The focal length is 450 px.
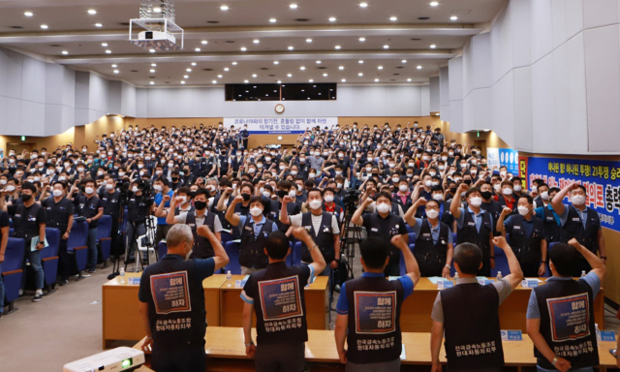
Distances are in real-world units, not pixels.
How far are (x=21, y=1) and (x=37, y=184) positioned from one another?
6084 millimetres

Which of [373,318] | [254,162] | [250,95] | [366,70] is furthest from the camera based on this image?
[250,95]

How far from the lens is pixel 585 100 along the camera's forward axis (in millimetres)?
7316

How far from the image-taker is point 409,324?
4695mm

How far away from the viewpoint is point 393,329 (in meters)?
2.66

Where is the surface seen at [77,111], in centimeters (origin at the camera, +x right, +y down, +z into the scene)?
(-1133, -362, 2181)

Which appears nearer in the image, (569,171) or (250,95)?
(569,171)

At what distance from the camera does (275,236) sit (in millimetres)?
2895

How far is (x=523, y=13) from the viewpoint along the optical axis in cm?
1098

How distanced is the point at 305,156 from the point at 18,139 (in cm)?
1354

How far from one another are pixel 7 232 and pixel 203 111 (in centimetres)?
2225

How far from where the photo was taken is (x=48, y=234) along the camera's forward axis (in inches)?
284

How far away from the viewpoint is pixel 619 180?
21.9 feet

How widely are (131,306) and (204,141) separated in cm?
1419

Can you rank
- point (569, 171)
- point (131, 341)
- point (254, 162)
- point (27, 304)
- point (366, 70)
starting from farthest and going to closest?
point (366, 70), point (254, 162), point (569, 171), point (27, 304), point (131, 341)

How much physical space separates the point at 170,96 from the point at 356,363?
27245mm

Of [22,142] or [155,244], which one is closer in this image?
[155,244]

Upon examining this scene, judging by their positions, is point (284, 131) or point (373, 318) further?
point (284, 131)

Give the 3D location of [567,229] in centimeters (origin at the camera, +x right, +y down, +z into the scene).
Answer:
(338, 57, 587)

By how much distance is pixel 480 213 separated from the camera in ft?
18.5

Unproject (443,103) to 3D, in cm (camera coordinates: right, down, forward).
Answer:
(624, -388, 2092)

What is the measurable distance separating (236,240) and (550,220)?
4.30 meters

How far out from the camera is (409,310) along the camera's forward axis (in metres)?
4.66
